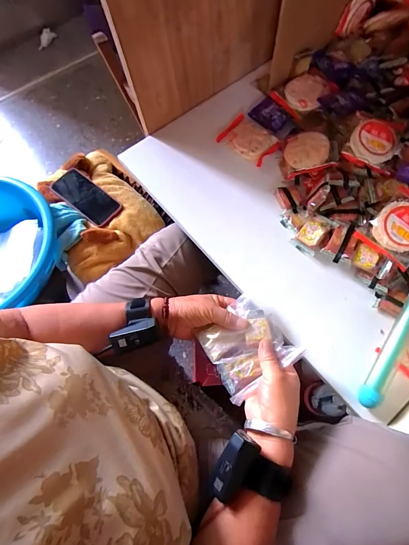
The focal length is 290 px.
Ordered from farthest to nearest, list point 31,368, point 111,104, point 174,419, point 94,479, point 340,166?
point 111,104 → point 340,166 → point 174,419 → point 31,368 → point 94,479

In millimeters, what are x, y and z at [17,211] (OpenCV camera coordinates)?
(-424, -137, 669)

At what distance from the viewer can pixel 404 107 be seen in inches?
22.35

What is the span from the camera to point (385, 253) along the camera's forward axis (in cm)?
44.7

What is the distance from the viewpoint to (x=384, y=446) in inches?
13.09

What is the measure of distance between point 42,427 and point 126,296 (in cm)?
27.5

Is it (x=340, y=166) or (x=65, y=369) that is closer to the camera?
(x=65, y=369)

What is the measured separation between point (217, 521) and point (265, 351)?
203 mm

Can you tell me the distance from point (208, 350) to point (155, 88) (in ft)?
1.627

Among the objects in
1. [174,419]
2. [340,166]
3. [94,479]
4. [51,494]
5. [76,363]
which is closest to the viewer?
[51,494]

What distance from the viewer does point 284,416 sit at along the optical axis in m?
0.341

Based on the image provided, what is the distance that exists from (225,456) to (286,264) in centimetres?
32.2

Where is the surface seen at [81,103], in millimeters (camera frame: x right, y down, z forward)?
(-533, -733, 1305)

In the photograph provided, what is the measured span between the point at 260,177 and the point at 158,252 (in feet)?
0.788

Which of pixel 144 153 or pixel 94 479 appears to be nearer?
pixel 94 479

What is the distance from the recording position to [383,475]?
30.4 cm

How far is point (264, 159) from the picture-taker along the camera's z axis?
0.573m

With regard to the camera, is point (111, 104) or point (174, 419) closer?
point (174, 419)

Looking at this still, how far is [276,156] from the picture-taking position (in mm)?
584

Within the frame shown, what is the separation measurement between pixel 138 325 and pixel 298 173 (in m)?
0.399

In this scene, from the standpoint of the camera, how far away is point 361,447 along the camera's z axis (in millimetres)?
339

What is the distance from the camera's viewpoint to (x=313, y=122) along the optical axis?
0.598 metres

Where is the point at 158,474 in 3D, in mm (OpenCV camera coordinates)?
(-45, 199, 274)
